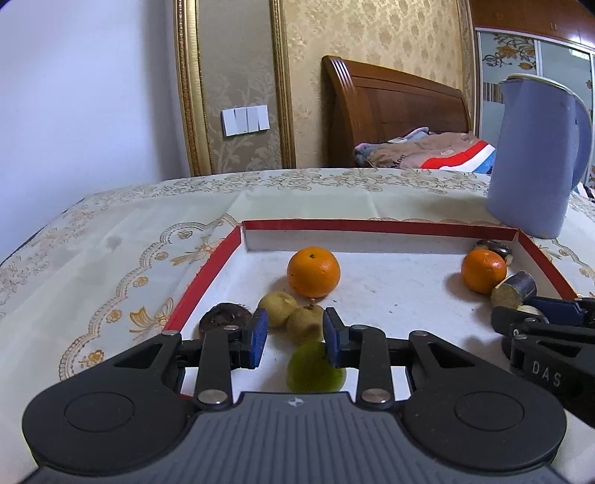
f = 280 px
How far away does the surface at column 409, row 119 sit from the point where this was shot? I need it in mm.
1344 millimeters.

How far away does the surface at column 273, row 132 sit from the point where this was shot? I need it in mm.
942 millimeters.

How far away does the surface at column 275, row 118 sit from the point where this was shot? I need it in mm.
924 millimeters.

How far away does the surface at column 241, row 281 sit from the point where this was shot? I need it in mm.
251 millimeters.

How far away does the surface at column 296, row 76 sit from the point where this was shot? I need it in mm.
948 millimeters.

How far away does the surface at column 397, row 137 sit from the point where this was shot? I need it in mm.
1285 millimeters.

